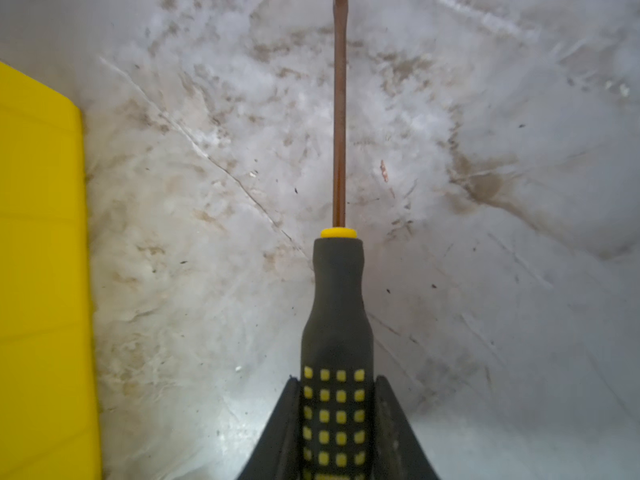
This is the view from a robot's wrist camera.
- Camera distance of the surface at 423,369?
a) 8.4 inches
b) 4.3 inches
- b
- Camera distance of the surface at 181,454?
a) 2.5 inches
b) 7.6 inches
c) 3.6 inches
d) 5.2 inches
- d
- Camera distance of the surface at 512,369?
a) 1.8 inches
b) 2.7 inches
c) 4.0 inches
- c
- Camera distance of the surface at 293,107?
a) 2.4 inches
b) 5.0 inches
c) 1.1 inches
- b
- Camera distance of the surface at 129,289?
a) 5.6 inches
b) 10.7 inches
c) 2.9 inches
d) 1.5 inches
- a
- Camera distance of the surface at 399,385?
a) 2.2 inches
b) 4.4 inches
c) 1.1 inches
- b
